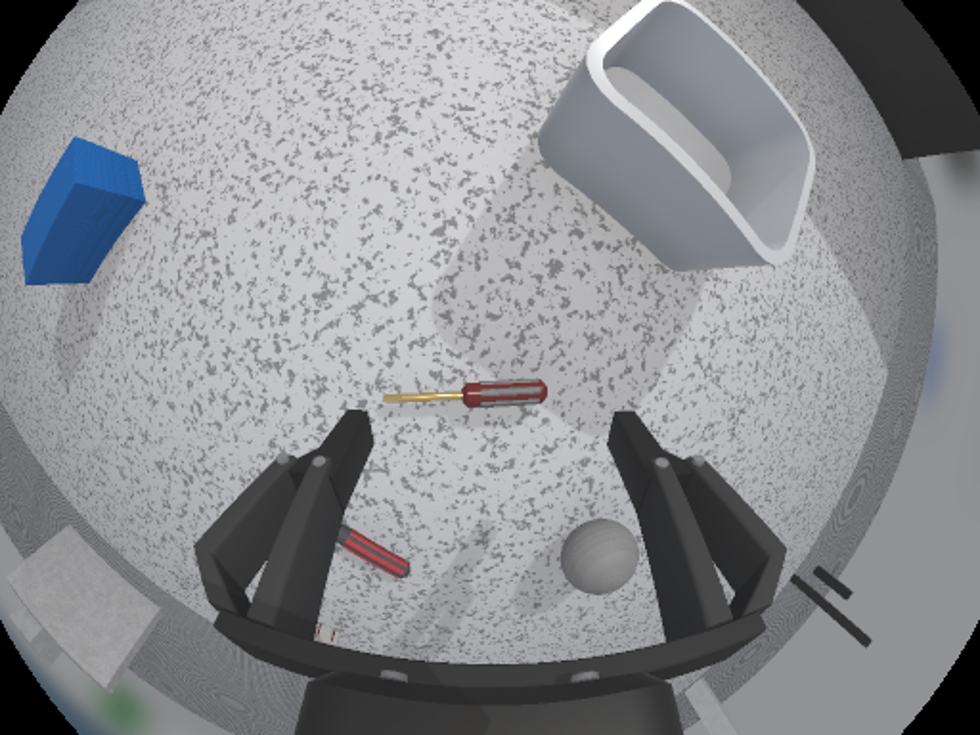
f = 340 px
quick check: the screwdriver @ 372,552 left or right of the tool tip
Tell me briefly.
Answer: From what I can see, left.
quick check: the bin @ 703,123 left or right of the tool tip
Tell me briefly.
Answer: From what I can see, right.
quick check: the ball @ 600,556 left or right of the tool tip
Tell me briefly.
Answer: From what I can see, right.
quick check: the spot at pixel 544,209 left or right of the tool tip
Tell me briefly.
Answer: From what I can see, right.
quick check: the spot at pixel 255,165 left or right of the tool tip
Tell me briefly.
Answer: From what I can see, left.
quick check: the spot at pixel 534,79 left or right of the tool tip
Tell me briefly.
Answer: From what I can see, right.
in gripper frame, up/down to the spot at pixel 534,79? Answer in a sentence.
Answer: Jog 17.7 centimetres up.
